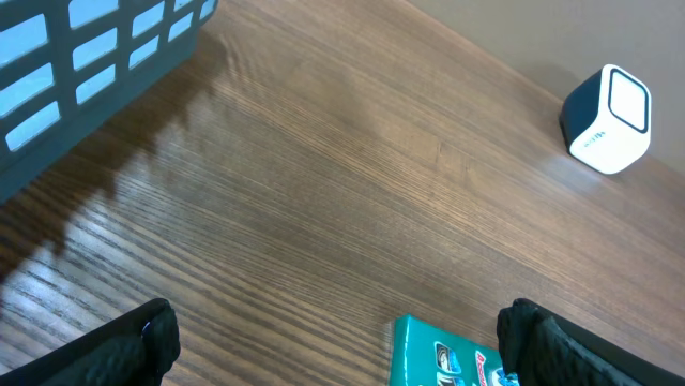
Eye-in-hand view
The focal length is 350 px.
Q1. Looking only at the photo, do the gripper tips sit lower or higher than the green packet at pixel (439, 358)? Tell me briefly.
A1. In the photo, the gripper tips appear higher than the green packet at pixel (439, 358).

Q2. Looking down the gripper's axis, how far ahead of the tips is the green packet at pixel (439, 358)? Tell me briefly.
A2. Around 71mm forward.

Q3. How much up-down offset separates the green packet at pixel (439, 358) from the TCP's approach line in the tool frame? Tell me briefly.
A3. 106mm down relative to the gripper axis.

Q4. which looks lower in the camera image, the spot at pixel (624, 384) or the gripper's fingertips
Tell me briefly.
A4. The spot at pixel (624, 384) is lower in the camera image.

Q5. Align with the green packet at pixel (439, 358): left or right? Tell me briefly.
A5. Going by the photo, right.

